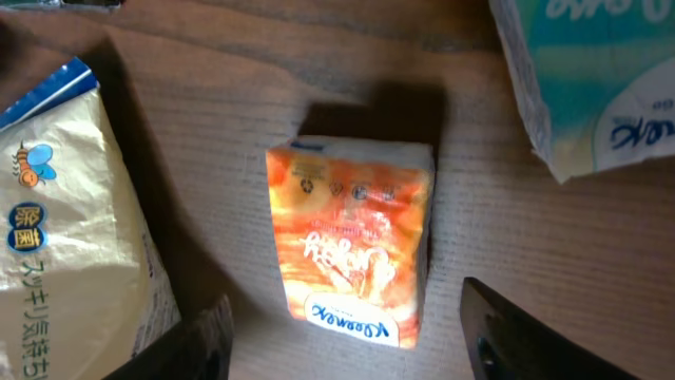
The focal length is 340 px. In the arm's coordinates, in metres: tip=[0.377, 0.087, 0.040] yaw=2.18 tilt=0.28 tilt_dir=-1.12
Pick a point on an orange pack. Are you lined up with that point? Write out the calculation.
Orange pack: pixel (353, 243)
Going straight down, the gripper lands at: (352, 269)
Error right in the image: about 0.000 m
Error up in the image: about 0.011 m
Image right, in the arm's axes = (cos(yaw), sin(yaw)) = (cos(2.18), sin(2.18)) = (-0.572, 0.820)
Image up, in the arm's axes = (-sin(yaw), cos(yaw)) = (-0.820, -0.572)
Move = error right * image right + error up * image up = 0.000 * (-0.572, 0.820) + 0.011 * (-0.820, -0.572) = (-0.009, -0.006) m
Target = tip + move = (0.377, 0.087) + (-0.009, -0.006) = (0.368, 0.081) m
Distance to move = sqrt((-0.009)^2 + (-0.006)^2) = 0.011 m
Lined up (within 0.02 m)? 0.011 < 0.02, so yes
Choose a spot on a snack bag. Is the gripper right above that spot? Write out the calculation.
Snack bag: pixel (63, 232)
Going straight down, the gripper lands at: (352, 269)
Error right in the image: about -0.118 m
Error up in the image: about -0.001 m
Image right, in the arm's axes = (cos(yaw), sin(yaw)) = (cos(2.18), sin(2.18)) = (-0.572, 0.820)
Image up, in the arm's axes = (-sin(yaw), cos(yaw)) = (-0.820, -0.572)
Move = error right * image right + error up * image up = -0.118 * (-0.572, 0.820) + (-0.001) * (-0.820, -0.572) = (0.068, -0.096) m
Target = tip + move = (0.377, 0.087) + (0.068, -0.096) = (0.445, -0.009) m
Distance to move = sqrt(0.068^2 + (-0.096)^2) = 0.118 m
Lined up (within 0.02 m)? 0.118 >= 0.02, so no
